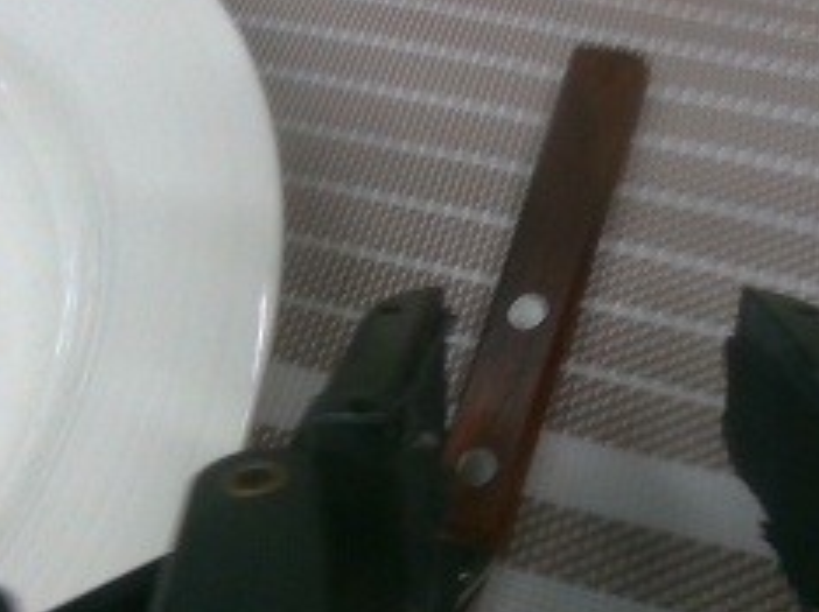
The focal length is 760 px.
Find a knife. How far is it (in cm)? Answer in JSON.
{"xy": [593, 120], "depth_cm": 14.5}
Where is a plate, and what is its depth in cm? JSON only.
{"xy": [26, 197], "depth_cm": 13.9}
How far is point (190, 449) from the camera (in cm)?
9.5
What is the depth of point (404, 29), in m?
0.172
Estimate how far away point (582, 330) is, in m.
0.135
